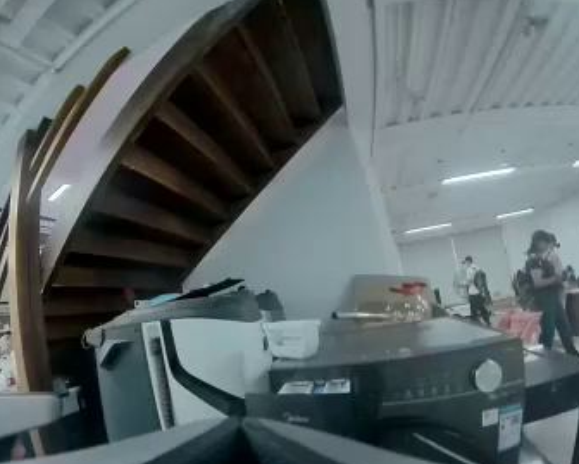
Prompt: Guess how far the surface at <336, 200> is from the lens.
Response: Estimated at 211 cm.

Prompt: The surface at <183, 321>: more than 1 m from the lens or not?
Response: no

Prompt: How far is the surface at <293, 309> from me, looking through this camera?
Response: About 193 cm.

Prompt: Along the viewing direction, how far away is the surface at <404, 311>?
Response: 121 cm from the camera.

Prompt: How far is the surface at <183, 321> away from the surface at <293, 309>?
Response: They're about 128 cm apart.

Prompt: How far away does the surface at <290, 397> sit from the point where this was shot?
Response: Approximately 41 cm.

